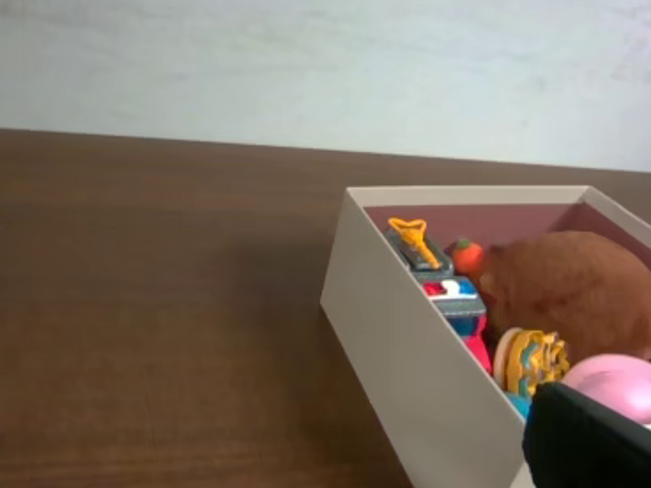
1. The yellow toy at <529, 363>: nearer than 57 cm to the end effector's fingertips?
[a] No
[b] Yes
b
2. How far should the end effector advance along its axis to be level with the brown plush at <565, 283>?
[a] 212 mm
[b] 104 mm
a
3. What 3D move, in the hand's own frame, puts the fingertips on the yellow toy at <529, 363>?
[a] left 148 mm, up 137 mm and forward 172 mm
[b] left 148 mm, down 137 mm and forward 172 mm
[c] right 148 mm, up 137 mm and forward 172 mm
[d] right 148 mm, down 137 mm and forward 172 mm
d
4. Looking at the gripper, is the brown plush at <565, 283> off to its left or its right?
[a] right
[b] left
a
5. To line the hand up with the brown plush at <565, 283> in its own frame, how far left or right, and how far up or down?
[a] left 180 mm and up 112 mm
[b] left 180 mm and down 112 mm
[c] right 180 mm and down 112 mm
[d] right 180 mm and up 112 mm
c
